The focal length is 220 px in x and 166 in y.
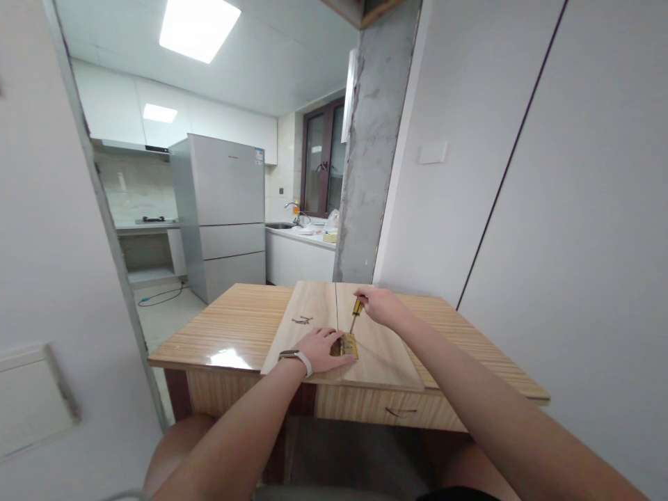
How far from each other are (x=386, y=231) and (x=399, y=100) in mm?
662

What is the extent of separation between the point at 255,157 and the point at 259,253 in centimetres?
104.0

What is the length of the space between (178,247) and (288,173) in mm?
1608

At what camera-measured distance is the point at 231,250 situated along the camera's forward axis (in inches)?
68.53

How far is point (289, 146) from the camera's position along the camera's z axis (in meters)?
2.349

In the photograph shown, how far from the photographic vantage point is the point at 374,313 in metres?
0.435

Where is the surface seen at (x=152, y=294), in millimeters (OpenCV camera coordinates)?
(-1812, 585, 2010)

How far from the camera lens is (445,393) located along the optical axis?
1.014ft

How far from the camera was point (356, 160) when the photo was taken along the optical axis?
1.010 meters

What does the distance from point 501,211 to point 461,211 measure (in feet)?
0.358

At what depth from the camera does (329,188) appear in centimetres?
221.9

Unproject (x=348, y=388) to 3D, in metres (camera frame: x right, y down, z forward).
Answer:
(0.029, 0.407, 0.495)

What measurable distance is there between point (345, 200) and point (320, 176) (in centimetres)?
133.7

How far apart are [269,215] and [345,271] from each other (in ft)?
7.072

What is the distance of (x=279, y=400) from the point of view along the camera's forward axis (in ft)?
1.082

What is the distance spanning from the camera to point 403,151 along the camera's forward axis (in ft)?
2.916

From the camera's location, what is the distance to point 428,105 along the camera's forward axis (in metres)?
0.783

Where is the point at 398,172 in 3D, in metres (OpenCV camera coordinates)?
(0.264, -0.432, 0.927)
